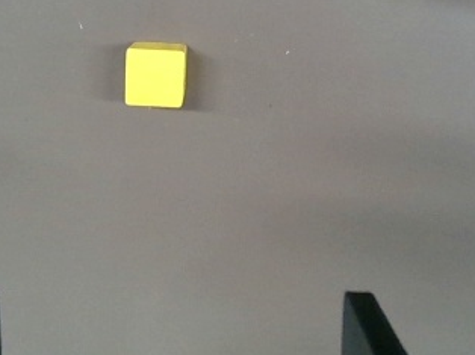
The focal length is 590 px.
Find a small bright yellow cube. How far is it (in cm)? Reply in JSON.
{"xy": [153, 64], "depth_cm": 50.0}
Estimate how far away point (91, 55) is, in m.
0.546
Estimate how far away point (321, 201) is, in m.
0.572
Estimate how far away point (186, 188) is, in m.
0.572
